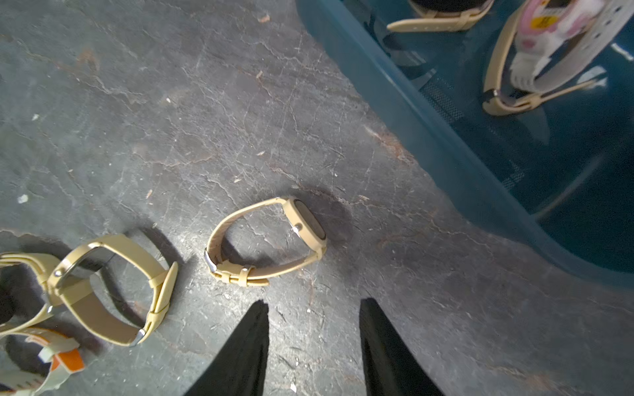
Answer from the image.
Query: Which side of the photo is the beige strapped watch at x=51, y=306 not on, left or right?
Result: right
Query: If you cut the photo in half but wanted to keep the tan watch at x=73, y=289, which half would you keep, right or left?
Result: left
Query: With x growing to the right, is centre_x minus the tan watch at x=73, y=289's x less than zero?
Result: no
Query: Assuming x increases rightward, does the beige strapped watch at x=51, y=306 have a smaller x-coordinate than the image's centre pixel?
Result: yes
